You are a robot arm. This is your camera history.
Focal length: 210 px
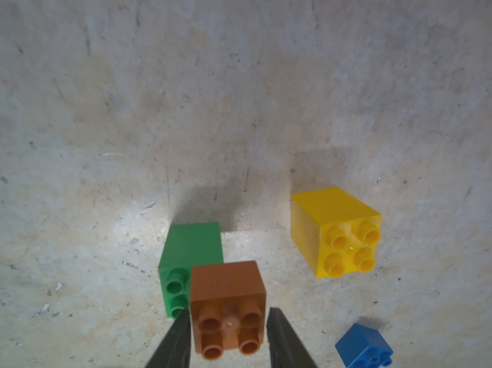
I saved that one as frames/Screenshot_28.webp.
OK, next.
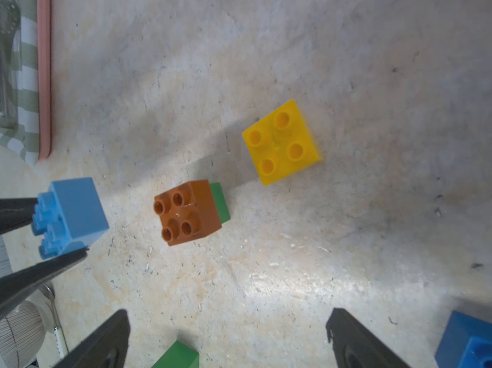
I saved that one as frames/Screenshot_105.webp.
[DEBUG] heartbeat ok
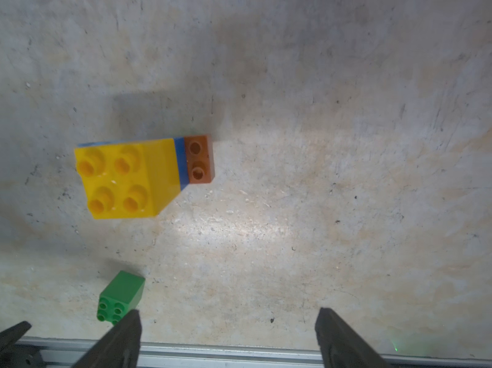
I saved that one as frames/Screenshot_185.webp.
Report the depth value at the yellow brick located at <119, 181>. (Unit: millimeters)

About 89 millimeters

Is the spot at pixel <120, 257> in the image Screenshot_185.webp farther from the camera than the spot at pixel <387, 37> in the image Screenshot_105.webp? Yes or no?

Yes

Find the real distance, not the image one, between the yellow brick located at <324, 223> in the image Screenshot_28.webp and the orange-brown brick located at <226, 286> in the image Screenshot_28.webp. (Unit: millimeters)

About 55 millimeters

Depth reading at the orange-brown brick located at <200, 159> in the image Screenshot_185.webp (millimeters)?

About 144 millimeters

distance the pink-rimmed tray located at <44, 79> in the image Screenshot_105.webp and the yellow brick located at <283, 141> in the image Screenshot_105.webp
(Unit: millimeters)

About 330 millimeters

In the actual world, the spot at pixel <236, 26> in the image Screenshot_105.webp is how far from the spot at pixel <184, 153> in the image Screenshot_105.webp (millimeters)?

About 100 millimeters

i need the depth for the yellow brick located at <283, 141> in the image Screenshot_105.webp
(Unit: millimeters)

About 110 millimeters

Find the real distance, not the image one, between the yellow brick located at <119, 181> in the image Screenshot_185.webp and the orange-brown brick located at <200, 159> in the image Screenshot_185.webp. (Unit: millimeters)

About 62 millimeters

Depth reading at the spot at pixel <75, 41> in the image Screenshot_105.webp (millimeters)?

About 236 millimeters

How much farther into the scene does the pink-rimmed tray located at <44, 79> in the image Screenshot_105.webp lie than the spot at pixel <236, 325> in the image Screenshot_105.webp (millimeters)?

About 74 millimeters

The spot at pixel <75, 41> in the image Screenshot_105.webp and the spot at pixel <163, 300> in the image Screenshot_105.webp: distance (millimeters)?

About 297 millimeters

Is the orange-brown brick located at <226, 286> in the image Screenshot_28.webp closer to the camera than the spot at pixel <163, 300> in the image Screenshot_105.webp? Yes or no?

Yes

